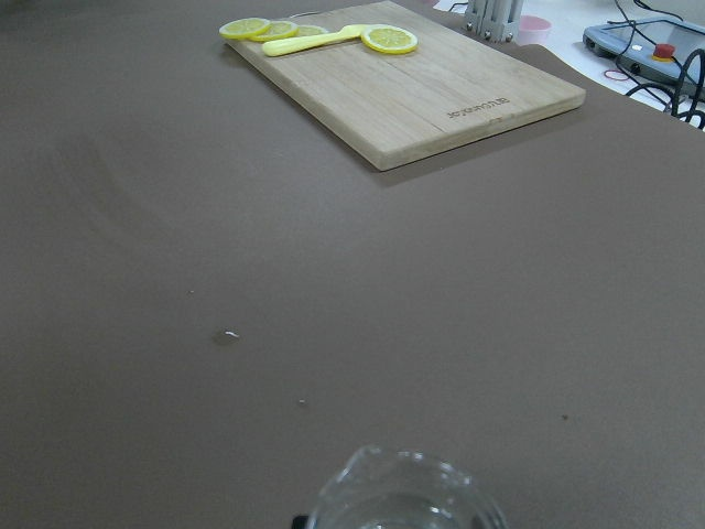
**Question:** Estimate, in the real 3D scene, the distance from point 237,30 to point 271,258.
**Answer:** 36.1cm

**Question:** How far away from the viewer does point 429,252 sit?
**Answer:** 33.1cm

**Question:** Depth reading at point 172,449?
**Answer:** 22.6cm

**Question:** If you measured straight from point 159,172 to point 93,282 with a ruler, what would you get?
**Answer:** 12.1cm

**Question:** Judging from the image, how far is point 172,449 from point 429,252?
**Answer:** 18.9cm

